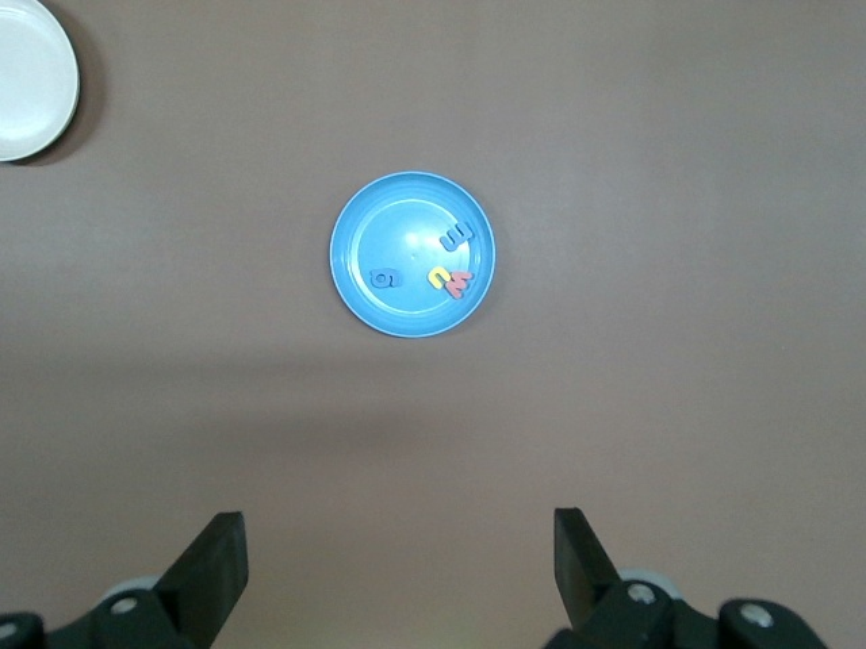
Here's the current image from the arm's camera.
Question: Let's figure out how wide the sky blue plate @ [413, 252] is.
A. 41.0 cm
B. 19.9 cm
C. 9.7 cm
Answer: B

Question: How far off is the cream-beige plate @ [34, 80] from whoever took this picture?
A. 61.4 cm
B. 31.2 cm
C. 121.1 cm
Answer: A

